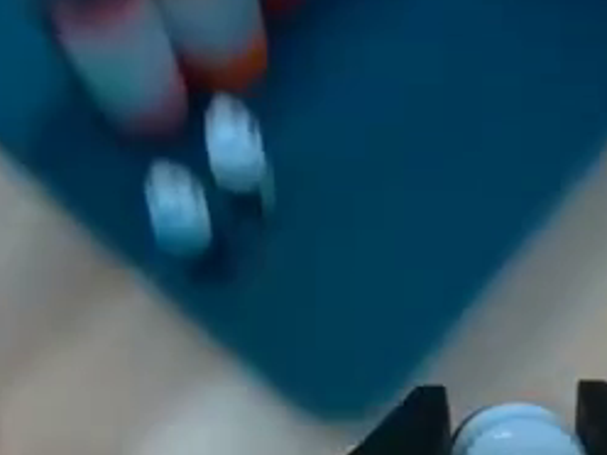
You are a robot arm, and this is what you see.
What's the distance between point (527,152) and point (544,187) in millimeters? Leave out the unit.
15
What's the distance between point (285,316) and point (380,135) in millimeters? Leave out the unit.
78
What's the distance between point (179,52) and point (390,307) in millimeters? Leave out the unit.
113
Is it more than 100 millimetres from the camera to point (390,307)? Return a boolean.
true
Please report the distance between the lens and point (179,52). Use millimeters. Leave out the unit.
288
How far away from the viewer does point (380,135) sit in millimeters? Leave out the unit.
299
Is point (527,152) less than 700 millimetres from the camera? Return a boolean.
true
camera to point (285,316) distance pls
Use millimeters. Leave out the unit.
273
